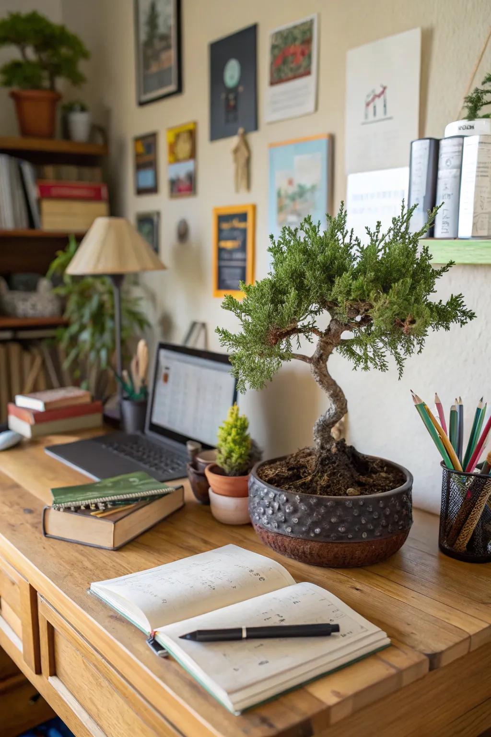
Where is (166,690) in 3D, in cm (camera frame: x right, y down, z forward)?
(-9, 36, 74)

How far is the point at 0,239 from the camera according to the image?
7.62 ft

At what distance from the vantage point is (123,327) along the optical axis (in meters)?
2.14

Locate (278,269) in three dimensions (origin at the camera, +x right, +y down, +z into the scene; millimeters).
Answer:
(50, -150, 994)

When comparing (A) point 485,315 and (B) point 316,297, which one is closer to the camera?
(B) point 316,297

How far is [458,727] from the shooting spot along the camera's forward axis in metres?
0.91

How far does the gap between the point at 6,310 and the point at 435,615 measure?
5.94ft

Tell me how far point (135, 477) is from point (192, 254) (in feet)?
2.69

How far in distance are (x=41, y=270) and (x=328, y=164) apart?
4.51 ft

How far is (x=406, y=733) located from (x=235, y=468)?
555 mm

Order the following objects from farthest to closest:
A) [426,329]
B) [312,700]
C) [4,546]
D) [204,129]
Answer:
[204,129], [4,546], [426,329], [312,700]

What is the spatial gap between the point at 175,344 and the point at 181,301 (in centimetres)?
20

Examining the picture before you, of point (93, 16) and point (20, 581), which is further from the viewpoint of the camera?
point (93, 16)

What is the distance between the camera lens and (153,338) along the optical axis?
85.1 inches

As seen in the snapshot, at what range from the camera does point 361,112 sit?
1.34 m

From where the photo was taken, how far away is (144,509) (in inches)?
46.6

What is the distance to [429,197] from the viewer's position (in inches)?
43.6

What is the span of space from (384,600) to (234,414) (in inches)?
19.7

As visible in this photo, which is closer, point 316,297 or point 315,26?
point 316,297

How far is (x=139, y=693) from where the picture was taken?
2.62 feet

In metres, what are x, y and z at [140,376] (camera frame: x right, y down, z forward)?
(-0.30, 0.02, 1.87)

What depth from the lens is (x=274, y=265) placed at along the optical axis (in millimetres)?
1016

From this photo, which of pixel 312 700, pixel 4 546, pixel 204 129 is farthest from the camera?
pixel 204 129
